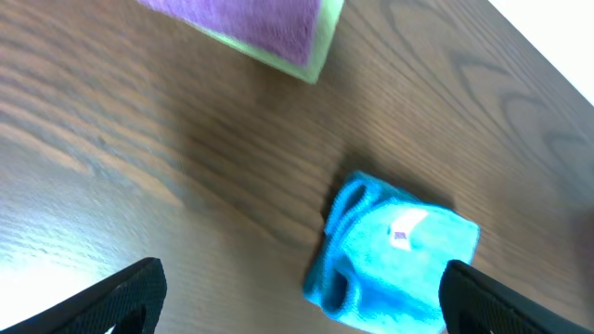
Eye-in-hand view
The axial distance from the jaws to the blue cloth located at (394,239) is 11.7 cm.
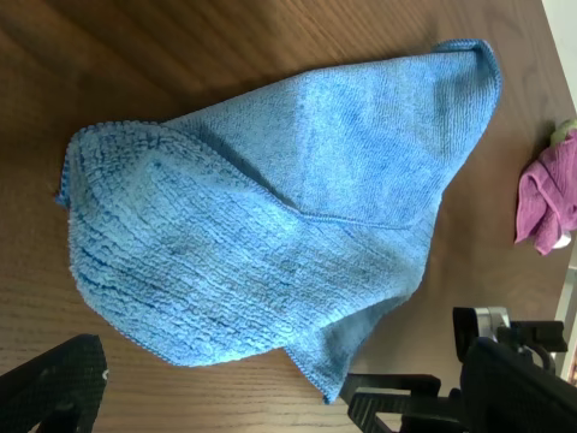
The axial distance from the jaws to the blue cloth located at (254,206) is 11.4 cm.
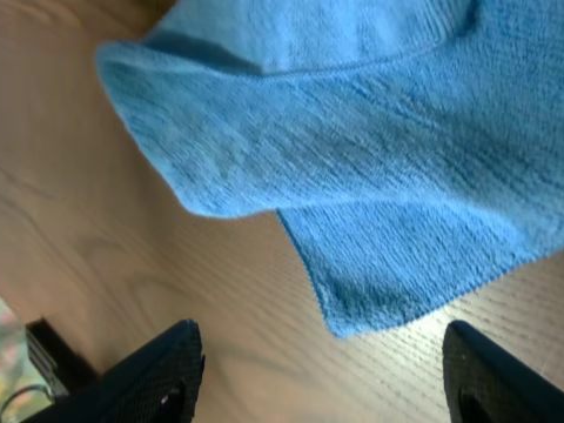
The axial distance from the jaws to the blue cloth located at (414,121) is 8.0 cm.
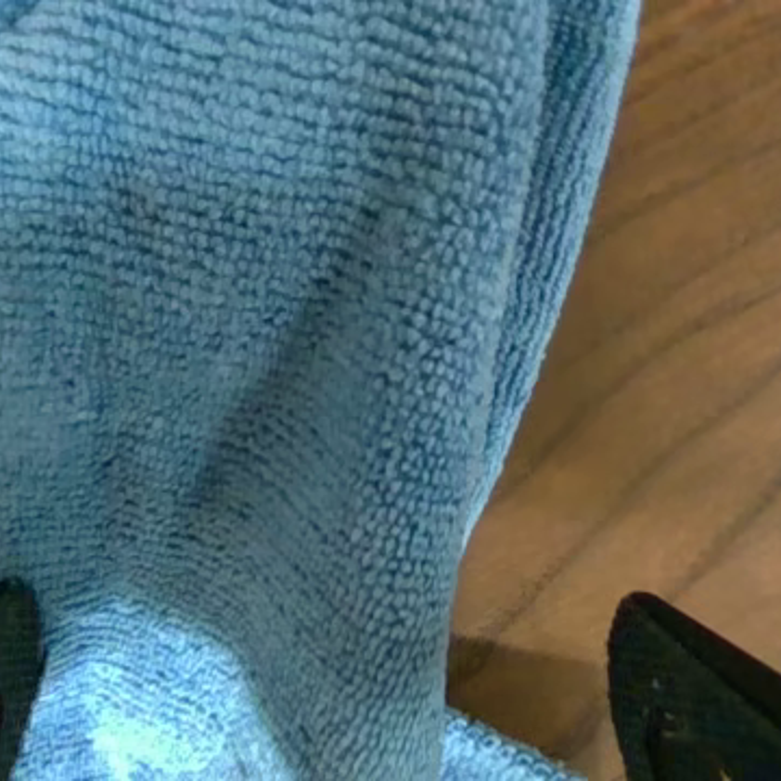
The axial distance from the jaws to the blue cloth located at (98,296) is 1.0 cm.
